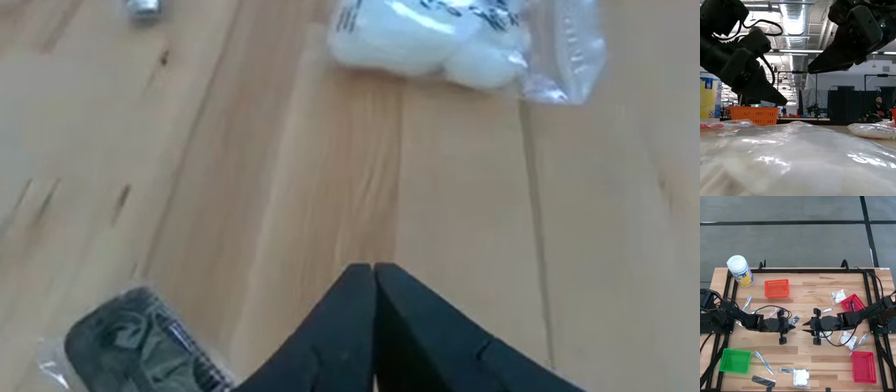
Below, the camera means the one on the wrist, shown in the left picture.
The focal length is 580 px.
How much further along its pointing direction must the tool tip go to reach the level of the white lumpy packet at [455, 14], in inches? Around 6 in forward.
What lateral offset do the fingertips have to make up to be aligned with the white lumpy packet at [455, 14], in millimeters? Close to 40 mm to the right.
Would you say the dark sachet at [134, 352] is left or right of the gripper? Left, as far as I can tell.
